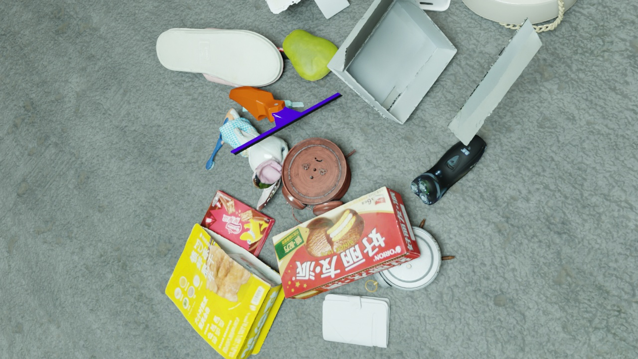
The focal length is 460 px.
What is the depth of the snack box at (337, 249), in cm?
75.9
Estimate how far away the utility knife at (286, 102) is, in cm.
90.3
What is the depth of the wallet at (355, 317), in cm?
77.9
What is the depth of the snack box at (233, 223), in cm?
88.2
